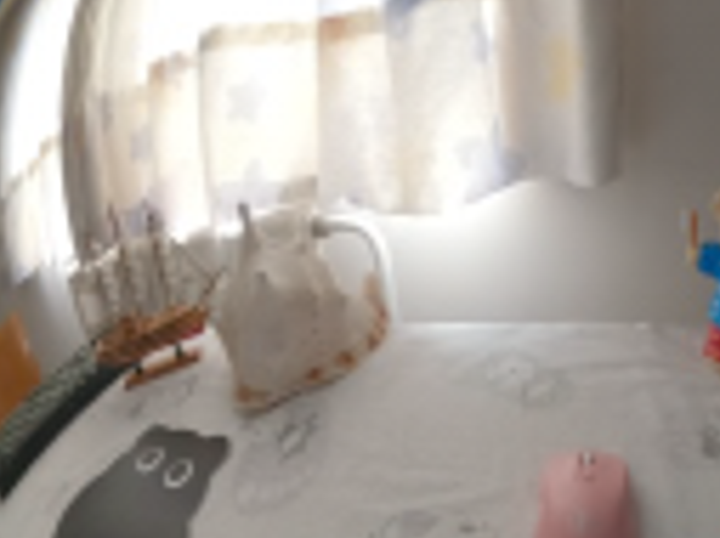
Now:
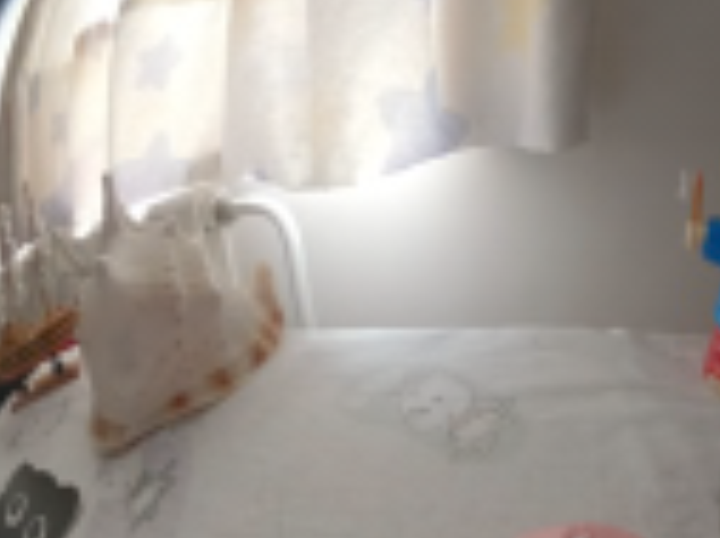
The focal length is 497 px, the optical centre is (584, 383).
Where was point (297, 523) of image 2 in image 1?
[420, 446]
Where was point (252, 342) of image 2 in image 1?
[367, 332]
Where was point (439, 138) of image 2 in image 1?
[503, 174]
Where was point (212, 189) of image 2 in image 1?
[307, 208]
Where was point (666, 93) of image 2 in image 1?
[683, 131]
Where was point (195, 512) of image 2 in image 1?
[339, 444]
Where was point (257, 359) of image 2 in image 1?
[371, 344]
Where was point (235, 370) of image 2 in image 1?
[355, 352]
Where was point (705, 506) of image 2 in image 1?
[691, 438]
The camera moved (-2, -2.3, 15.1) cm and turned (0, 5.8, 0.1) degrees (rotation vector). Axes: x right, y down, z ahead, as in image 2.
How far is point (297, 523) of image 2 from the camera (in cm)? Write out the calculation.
Match in image 1: (420, 446)
Lens distortion: too large to triangulate
Estimated depth ~ 22.7 cm
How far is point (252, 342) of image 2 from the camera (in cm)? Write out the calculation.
Match in image 1: (367, 332)
Lens distortion: too large to triangulate
Estimated depth ~ 34.4 cm
